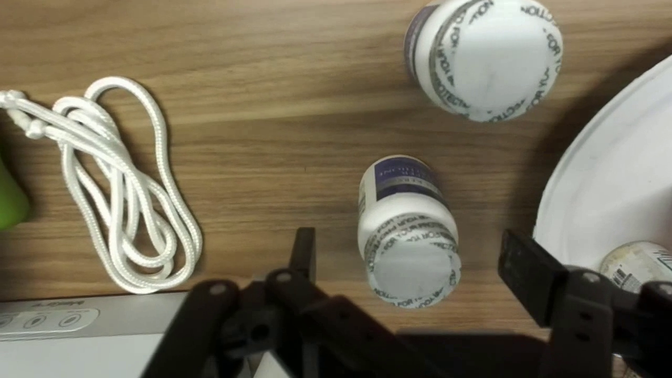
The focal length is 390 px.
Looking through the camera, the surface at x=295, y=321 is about 10.2 cm away.
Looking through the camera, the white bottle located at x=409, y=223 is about 15.5 cm away.
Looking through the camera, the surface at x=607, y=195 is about 22.4 cm away.
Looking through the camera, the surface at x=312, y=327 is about 9.2 cm away.
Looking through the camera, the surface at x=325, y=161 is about 23.0 cm away.
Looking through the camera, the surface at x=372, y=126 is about 21.9 cm away.
